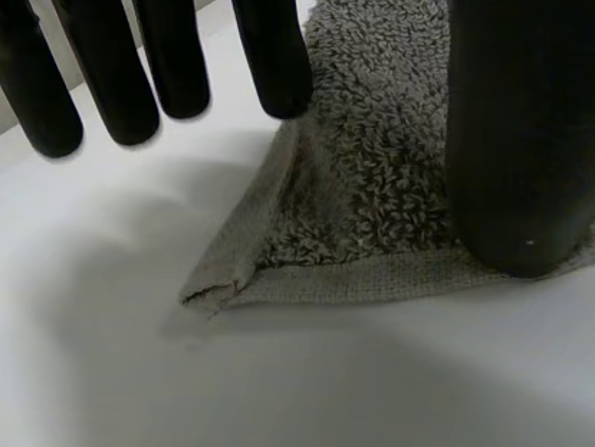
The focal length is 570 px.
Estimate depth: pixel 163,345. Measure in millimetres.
around 150mm

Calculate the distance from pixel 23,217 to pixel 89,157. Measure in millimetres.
around 50mm

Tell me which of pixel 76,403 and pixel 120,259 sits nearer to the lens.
pixel 76,403

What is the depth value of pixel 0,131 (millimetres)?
around 457mm

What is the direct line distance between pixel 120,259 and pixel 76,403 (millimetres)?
around 60mm

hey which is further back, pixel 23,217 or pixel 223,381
pixel 23,217

